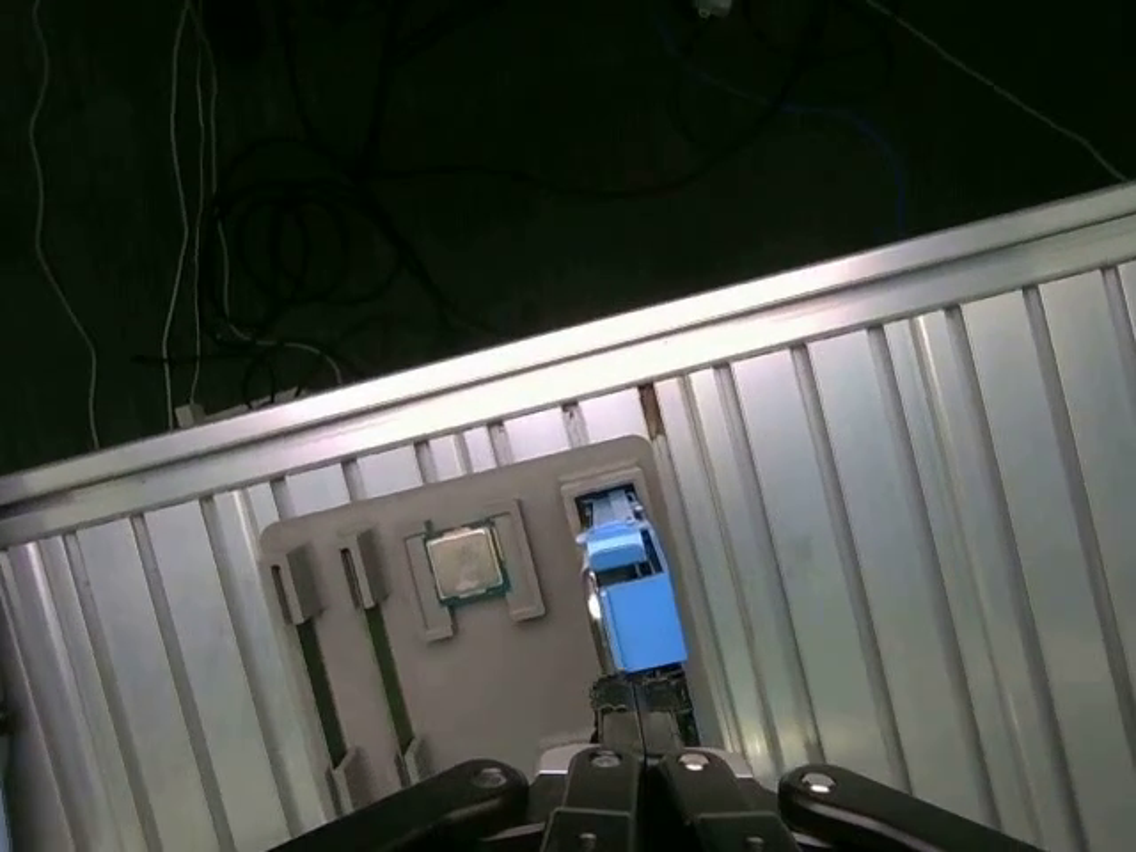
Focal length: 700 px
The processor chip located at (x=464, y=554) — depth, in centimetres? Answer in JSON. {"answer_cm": 34.5}
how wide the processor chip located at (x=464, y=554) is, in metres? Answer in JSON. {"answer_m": 0.034}
